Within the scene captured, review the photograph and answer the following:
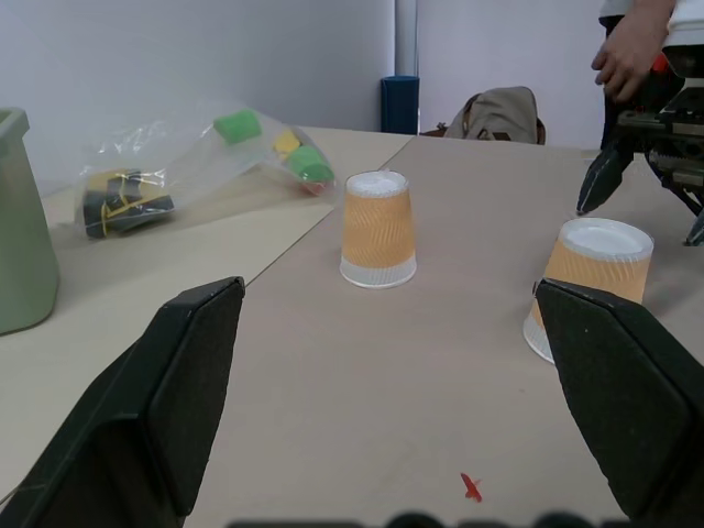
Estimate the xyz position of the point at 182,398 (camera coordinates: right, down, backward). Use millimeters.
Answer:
(-26, 20, -67)

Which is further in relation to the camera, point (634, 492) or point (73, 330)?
point (73, 330)

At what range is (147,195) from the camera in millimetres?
488

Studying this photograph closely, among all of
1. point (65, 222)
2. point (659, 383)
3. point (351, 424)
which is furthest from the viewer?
point (65, 222)

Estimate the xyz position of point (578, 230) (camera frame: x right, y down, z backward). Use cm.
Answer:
(14.9, -2.4, -28.6)

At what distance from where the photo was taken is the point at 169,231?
19.17 inches

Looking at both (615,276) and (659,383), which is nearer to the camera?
(659,383)

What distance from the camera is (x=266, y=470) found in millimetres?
228

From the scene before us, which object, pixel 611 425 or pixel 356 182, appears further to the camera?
pixel 356 182

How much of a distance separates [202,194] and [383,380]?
1.121ft

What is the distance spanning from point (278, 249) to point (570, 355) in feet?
1.214

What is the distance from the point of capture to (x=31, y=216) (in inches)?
13.68

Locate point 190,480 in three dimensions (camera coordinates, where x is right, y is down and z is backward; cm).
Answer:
(-2.6, 3.5, -7.0)

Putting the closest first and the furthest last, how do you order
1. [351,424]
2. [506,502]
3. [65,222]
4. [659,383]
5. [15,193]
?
[659,383] < [506,502] < [351,424] < [15,193] < [65,222]

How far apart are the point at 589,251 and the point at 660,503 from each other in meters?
0.231

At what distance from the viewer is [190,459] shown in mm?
70

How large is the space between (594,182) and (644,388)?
12.25 inches

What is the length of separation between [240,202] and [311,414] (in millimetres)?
346

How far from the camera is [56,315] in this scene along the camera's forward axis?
1.174ft

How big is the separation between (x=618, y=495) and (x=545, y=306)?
3.9cm

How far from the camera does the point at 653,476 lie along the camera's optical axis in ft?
0.213

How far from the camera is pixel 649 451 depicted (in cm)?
6.6

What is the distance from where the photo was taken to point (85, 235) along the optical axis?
0.482 meters
